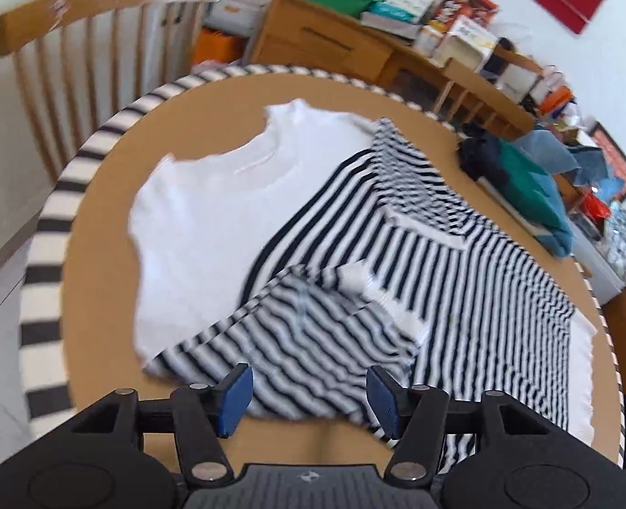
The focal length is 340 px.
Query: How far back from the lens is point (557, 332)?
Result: approx. 39.9 centimeters
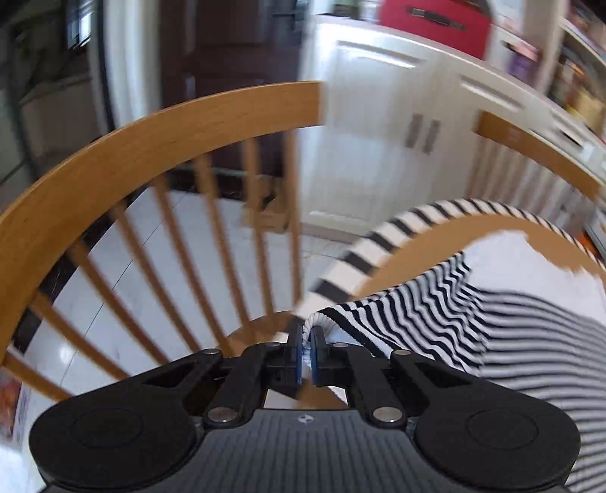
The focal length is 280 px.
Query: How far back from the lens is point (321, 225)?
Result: approx. 131.1 centimeters
